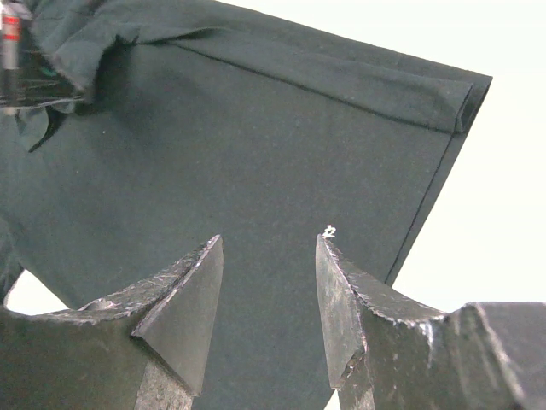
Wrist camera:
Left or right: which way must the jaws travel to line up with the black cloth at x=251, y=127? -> left
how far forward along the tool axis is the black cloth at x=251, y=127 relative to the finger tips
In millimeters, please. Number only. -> 219
